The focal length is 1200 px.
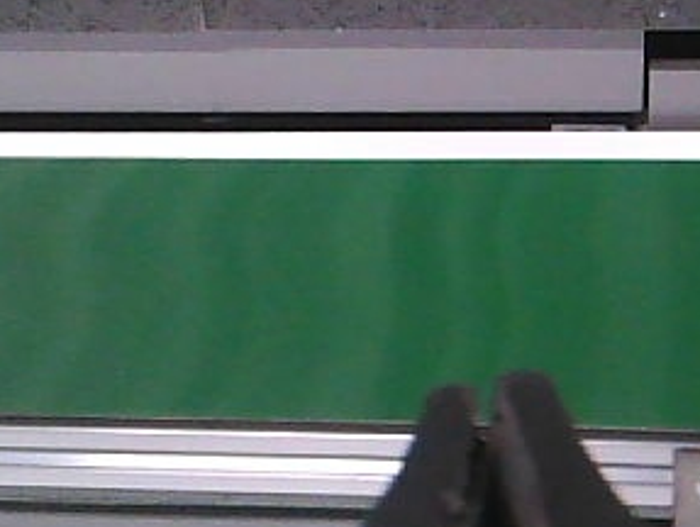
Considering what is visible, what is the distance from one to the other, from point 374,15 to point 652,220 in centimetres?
24.9

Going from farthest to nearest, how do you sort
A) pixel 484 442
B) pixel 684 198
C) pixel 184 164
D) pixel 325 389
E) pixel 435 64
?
pixel 435 64 > pixel 184 164 > pixel 684 198 > pixel 325 389 > pixel 484 442

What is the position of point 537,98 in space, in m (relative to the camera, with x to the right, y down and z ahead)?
(0.097, -0.085, 0.610)

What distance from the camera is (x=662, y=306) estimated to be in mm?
344

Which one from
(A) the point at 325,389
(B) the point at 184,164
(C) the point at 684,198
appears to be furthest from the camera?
(B) the point at 184,164

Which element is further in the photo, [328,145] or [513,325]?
[328,145]

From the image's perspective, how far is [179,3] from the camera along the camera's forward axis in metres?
0.607

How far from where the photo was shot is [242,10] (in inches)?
23.73

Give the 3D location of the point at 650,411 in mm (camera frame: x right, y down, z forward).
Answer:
(76, 38, 304)

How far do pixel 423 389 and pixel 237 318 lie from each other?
66 mm

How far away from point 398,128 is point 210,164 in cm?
20.7

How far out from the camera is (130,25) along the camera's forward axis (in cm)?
61.9

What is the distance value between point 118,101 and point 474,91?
19.2cm

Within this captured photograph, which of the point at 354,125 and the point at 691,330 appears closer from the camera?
the point at 691,330

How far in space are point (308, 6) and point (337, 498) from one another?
0.331 meters

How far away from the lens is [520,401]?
0.355ft

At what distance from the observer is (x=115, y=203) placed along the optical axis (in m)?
0.429

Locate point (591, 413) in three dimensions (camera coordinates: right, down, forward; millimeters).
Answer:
(61, 38, 306)

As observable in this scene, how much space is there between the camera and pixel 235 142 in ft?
2.094

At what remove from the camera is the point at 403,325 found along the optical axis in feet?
1.146

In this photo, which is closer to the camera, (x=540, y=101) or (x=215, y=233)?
(x=215, y=233)

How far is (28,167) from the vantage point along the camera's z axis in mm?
463

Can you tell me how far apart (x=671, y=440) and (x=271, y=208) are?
173 millimetres
